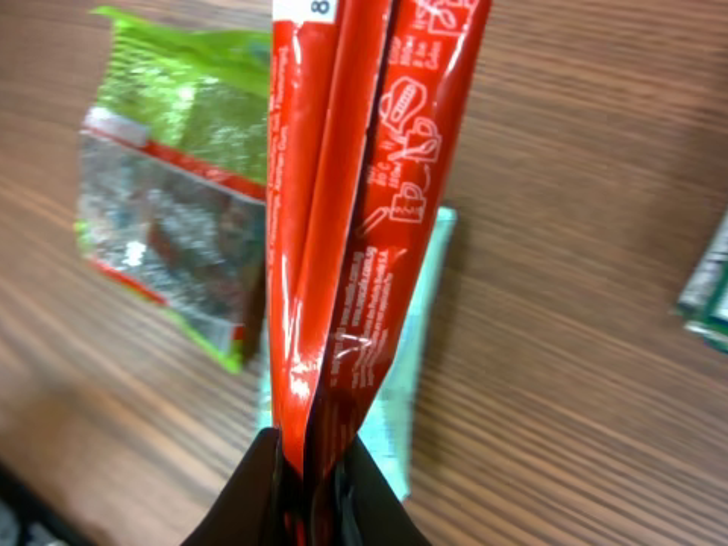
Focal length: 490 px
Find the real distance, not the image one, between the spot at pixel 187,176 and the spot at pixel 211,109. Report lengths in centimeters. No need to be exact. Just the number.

3

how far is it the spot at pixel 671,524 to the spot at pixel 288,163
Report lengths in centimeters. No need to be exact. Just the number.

22

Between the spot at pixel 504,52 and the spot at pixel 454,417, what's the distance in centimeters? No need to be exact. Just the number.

16

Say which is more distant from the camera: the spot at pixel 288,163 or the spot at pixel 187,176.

spot at pixel 187,176

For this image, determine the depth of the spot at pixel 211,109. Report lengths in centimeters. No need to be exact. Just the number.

23

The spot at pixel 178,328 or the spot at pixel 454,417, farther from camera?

spot at pixel 178,328

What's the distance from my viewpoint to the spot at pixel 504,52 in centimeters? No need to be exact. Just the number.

21

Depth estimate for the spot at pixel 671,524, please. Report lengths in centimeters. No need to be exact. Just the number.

20

